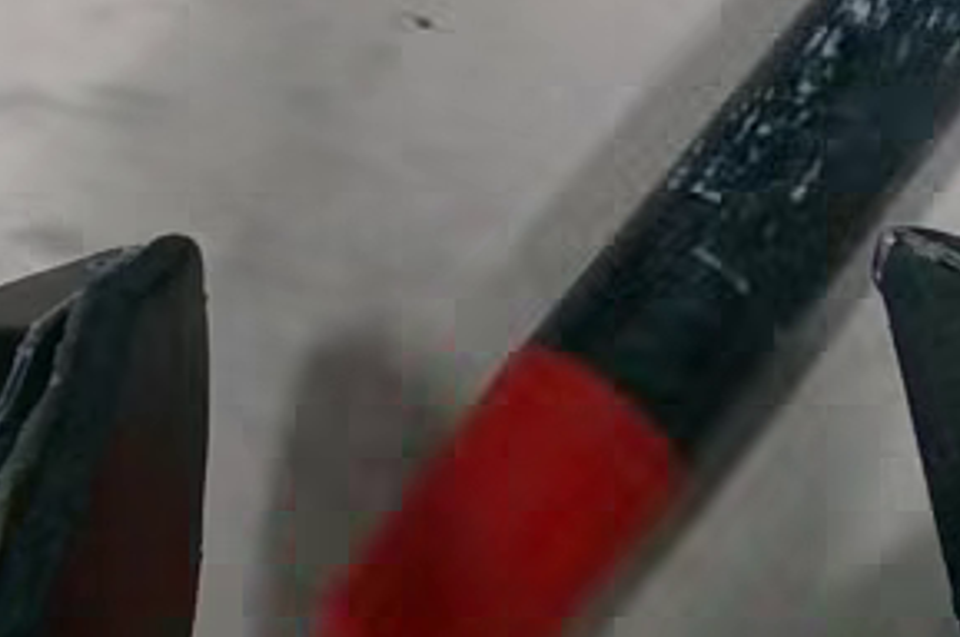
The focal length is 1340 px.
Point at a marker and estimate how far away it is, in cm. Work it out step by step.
Location: (589, 436)
Opposite edges: (670, 172), (820, 298)
Span in pixels = √((820 - 670)² + (298 - 172)²) = 196 px
Physical span ≈ 1.7 cm
Depth = focal length · physical span / span in pixels = 1340 · 1.7 / 196 = 11.6 cm
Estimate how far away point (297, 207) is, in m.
0.134
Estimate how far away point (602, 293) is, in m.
0.113
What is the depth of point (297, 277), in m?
0.130
